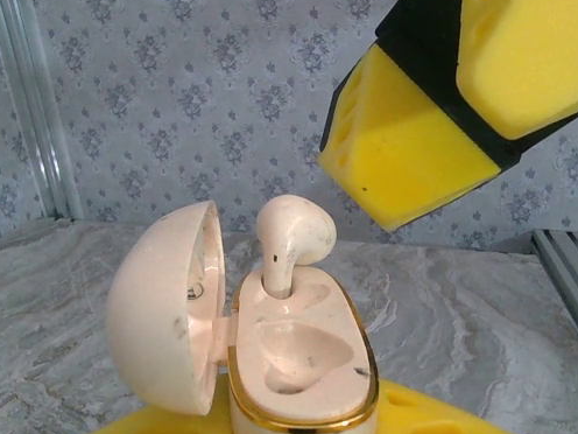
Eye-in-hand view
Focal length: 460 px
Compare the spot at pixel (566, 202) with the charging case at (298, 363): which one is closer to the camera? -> the charging case at (298, 363)
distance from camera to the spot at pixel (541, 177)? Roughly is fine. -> 59 cm
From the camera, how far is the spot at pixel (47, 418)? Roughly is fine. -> 34 cm
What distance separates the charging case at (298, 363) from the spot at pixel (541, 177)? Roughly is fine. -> 61 cm
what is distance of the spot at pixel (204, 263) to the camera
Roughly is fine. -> 9 cm
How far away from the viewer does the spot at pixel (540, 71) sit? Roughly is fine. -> 7 cm
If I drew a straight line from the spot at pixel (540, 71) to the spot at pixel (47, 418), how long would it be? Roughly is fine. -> 39 cm
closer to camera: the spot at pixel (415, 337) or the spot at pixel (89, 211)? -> the spot at pixel (415, 337)
